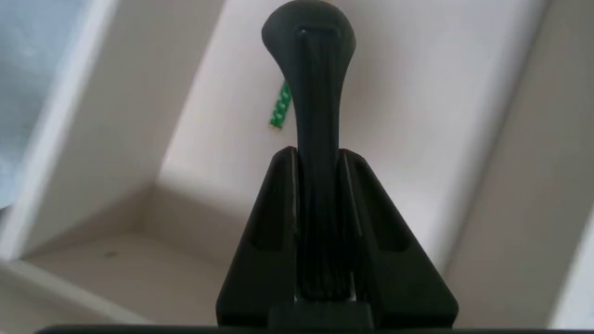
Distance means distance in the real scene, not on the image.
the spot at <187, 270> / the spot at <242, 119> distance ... 17.4 cm
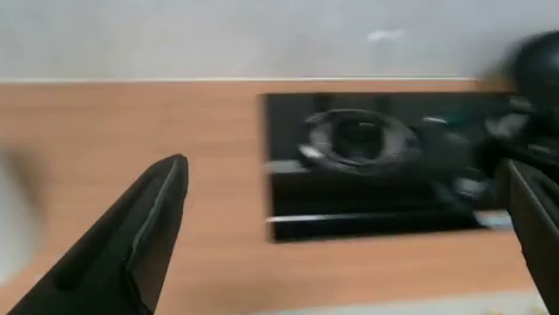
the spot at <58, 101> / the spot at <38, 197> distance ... 30.7 cm
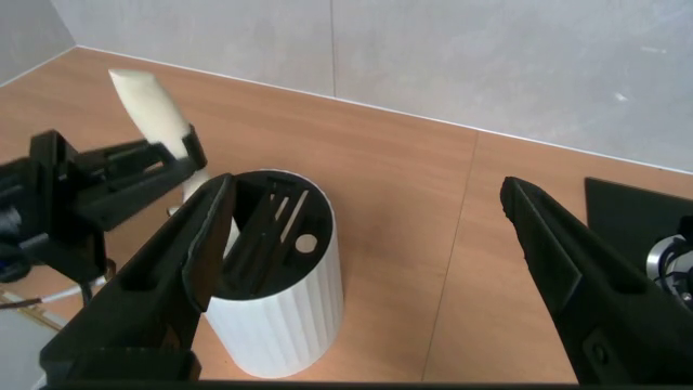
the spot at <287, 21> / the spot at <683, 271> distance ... 78.0 cm
